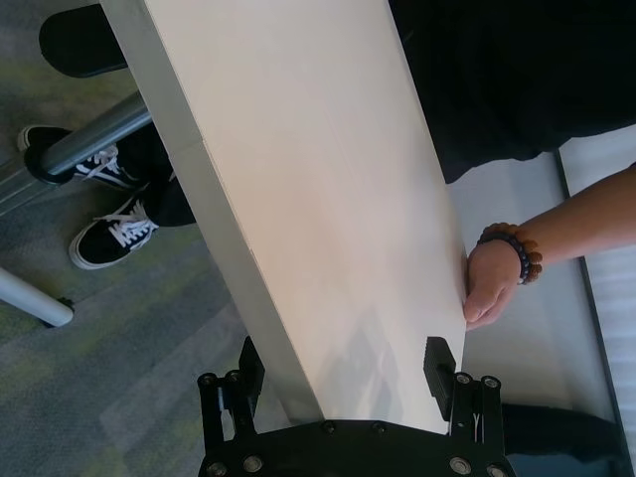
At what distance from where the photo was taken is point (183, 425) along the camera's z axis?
938mm

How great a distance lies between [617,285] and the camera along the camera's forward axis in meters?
1.272

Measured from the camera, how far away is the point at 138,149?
0.837 m

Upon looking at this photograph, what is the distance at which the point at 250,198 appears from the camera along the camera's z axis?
0.141 metres

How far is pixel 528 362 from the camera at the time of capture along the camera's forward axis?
4.766ft

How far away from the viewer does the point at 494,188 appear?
1269 mm

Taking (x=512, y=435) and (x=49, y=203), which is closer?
(x=49, y=203)

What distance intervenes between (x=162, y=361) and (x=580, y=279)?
1.316m

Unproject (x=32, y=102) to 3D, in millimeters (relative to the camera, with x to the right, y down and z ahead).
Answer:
(-584, -283, 786)

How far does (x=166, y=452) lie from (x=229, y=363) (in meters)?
0.274

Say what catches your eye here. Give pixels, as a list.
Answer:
- tabletop [328, 199]

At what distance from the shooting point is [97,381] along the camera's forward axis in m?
0.783

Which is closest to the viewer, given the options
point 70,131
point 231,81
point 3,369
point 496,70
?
point 231,81

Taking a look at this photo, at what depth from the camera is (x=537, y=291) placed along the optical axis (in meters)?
1.364

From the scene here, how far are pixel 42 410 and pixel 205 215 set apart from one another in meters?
0.785

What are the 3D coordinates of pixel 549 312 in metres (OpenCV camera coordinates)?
(0.808, 0.247, 1.373)

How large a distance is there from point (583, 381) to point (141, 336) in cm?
148.2

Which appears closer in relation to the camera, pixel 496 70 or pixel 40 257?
pixel 496 70
